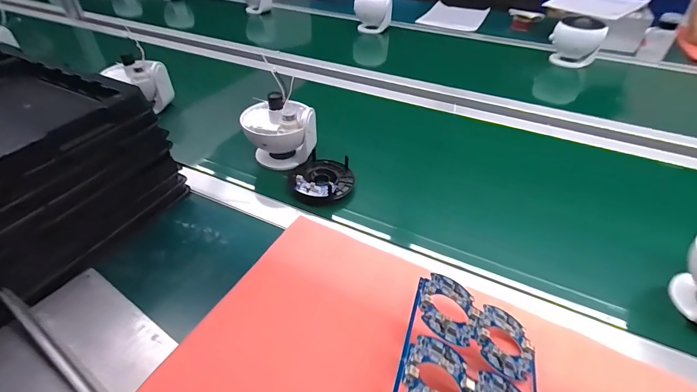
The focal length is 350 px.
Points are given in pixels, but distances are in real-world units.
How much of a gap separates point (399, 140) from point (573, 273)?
0.600 metres

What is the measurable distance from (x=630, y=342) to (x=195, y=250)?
585mm

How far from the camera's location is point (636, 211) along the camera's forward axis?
0.869 metres

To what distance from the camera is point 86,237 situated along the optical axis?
0.411 metres

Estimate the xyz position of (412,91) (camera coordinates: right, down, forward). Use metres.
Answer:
(0.163, -0.264, 0.880)

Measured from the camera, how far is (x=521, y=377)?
0.327m

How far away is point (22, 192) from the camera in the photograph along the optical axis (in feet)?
1.084

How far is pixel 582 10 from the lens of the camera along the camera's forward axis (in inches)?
41.69

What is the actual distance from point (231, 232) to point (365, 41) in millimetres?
929

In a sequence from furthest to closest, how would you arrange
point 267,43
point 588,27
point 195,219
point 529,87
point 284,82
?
point 267,43, point 529,87, point 588,27, point 284,82, point 195,219

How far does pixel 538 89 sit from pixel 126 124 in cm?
107.1

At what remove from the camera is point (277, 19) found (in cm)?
134.6

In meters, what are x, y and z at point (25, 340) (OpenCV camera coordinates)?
(-0.295, 0.132, 0.317)

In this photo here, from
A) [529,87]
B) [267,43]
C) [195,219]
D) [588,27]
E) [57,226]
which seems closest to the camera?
[57,226]

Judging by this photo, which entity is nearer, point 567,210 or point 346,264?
point 346,264

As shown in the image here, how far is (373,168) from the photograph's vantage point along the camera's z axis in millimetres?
989

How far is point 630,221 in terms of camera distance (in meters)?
0.880

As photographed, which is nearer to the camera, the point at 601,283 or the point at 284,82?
the point at 284,82

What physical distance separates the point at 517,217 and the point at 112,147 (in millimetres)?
981

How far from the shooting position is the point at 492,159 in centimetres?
100.9

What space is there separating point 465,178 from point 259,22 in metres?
0.954

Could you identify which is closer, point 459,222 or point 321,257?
point 321,257

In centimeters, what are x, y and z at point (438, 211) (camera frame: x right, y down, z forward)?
(27.4, 4.8, 105.9)
